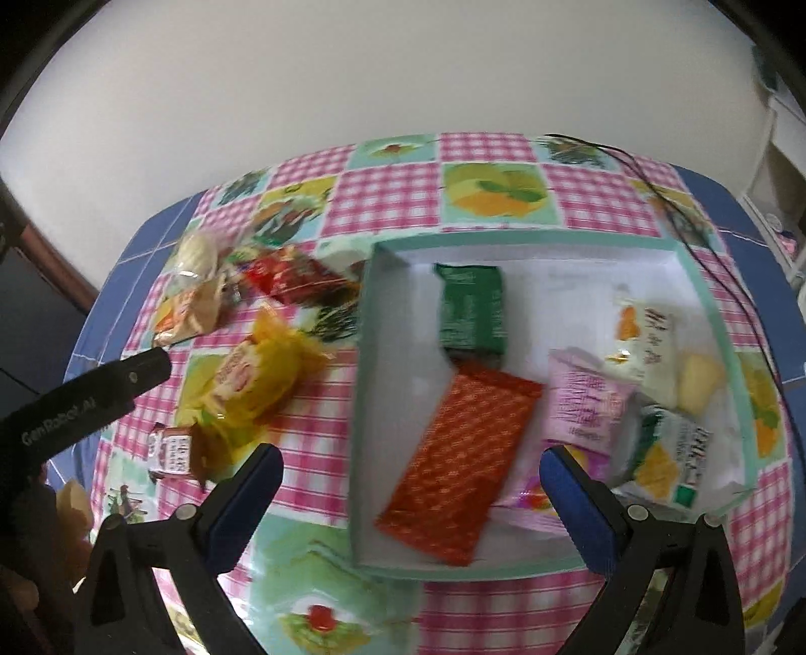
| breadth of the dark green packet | 4.0 centimetres |
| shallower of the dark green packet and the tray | the dark green packet |
